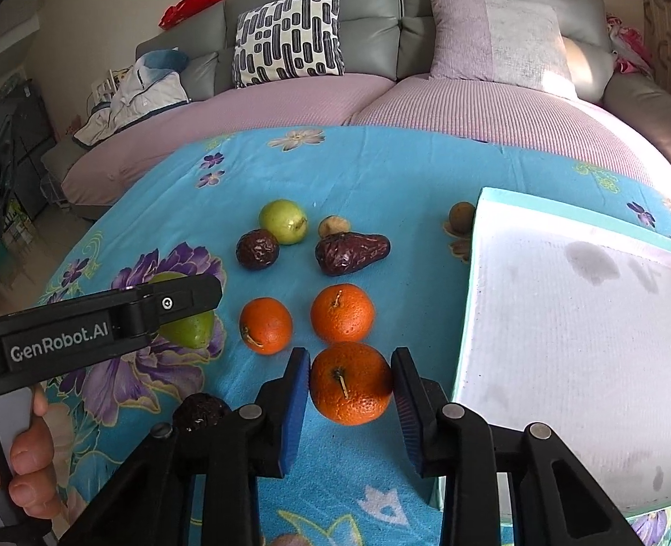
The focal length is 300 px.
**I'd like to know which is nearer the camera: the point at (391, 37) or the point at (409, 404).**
the point at (409, 404)

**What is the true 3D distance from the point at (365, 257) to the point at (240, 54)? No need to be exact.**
~0.95 m

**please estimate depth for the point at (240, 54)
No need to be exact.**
~0.75 m

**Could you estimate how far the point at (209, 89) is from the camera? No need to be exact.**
~1.05 m

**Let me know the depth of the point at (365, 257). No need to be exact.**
~0.21 m

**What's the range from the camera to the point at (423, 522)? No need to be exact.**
~0.10 m

